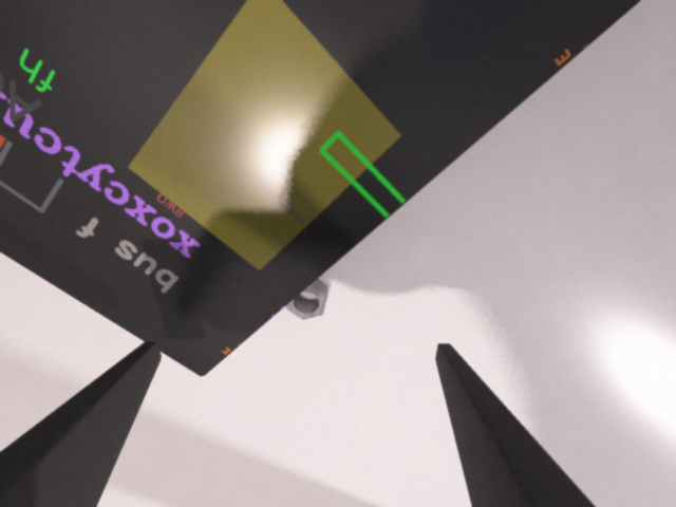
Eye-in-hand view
Q: In end-effector terms, how much left/right and up/down until the tool tip points at point (325, 404)? I need it in centimetres. Roughly is fine.
A: 1 centimetre to the right, 7 centimetres down
Q: Figure out the distance from the fingertips to the nut @ (311, 306). I need it in centimetres. Roughly is fine.
A: 3 centimetres
Q: Move the end effector until it points at point (93, 192) — how far in each direction, sideways and vertical? I need it in centimetres. Roughly is fine.
A: 6 centimetres to the left, 5 centimetres up
